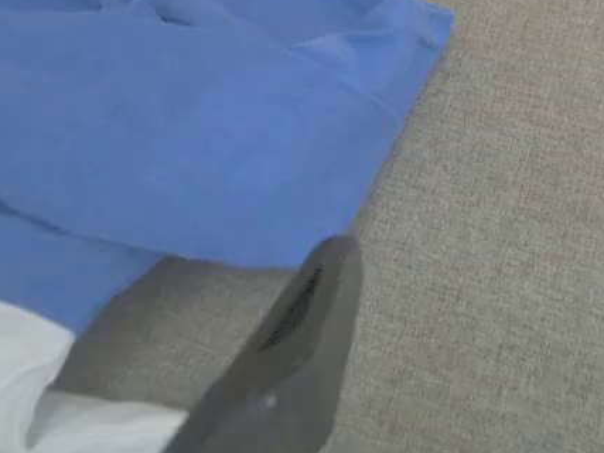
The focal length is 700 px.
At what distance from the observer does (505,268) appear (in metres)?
0.191

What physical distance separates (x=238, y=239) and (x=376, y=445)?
0.062 meters

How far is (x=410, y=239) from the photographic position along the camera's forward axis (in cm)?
20.0

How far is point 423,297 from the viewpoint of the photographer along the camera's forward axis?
19.2 centimetres

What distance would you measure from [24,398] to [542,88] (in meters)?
0.165

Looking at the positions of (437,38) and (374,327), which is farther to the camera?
(437,38)

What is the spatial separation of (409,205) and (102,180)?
0.081m

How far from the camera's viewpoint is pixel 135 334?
20.4 centimetres

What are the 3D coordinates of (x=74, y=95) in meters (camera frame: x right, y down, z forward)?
(-0.053, -0.032, 0.184)

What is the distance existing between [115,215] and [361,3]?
110mm

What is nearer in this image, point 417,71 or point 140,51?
point 140,51

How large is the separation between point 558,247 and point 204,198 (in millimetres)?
97

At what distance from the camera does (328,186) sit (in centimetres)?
18.7

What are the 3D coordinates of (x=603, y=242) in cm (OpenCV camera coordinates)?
(8.6, 0.5, 18.9)

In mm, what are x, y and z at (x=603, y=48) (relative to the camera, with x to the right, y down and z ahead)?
(101, -60, 219)

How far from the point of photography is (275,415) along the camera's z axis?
8.3cm

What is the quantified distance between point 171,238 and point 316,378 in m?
0.090

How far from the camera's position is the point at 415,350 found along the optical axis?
0.612ft

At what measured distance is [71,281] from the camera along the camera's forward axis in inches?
7.07

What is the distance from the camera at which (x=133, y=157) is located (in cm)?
17.6

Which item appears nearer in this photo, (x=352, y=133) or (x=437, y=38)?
(x=352, y=133)
